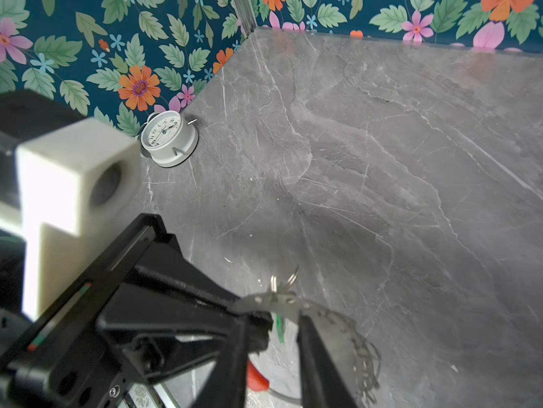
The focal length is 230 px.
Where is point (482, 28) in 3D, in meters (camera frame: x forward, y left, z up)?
(0.405, -0.385, 0.301)

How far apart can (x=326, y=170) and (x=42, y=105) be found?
35.9 cm

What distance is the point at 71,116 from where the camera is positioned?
0.079 m

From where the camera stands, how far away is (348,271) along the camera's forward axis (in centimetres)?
31.4

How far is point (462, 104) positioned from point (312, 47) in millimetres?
347

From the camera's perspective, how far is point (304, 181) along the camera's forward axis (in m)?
0.393

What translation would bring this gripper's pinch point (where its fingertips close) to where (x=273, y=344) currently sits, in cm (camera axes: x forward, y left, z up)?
(20.6, -0.4, -12.2)

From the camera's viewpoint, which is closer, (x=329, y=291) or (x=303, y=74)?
(x=329, y=291)

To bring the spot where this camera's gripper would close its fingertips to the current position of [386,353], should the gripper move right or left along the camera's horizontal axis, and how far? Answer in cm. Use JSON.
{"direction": "right", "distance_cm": 13.2}

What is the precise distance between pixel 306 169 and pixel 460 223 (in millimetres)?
226

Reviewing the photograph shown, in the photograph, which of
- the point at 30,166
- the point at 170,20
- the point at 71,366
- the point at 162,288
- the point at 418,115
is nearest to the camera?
the point at 30,166

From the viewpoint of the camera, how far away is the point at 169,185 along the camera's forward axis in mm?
485

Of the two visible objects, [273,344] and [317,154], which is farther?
[317,154]

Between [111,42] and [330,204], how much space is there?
0.563m

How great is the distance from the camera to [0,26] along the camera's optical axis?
1.217 feet

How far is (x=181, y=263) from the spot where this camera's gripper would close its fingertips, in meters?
0.065

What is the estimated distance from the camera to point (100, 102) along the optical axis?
512mm

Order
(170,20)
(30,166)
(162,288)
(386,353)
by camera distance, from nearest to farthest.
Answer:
1. (30,166)
2. (162,288)
3. (386,353)
4. (170,20)

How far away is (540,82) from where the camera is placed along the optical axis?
13.71 inches

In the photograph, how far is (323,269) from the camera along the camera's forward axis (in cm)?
32.4

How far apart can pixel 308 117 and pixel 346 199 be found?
0.614ft

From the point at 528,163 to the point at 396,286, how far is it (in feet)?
0.794

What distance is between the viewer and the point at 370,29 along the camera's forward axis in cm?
51.7

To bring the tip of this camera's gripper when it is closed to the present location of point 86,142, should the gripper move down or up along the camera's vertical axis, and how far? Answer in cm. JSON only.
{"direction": "up", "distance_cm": 6.7}

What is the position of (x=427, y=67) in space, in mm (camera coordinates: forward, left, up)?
(423, -294, 242)

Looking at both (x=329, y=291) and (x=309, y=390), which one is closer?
(x=309, y=390)

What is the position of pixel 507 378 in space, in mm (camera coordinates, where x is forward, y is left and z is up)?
(231, -234, -163)
